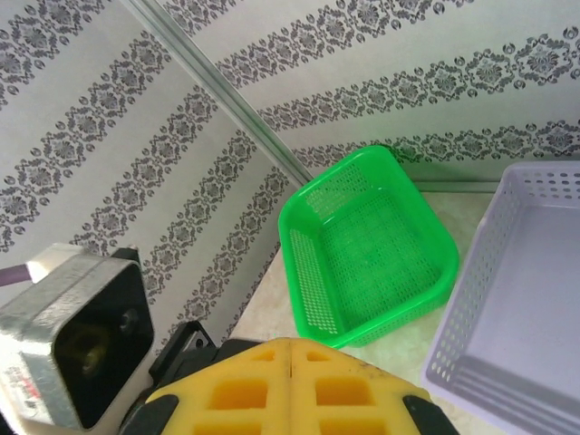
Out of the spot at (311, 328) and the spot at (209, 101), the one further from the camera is the spot at (209, 101).
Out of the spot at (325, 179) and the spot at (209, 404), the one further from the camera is the spot at (325, 179).
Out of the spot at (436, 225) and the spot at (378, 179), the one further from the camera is the spot at (378, 179).
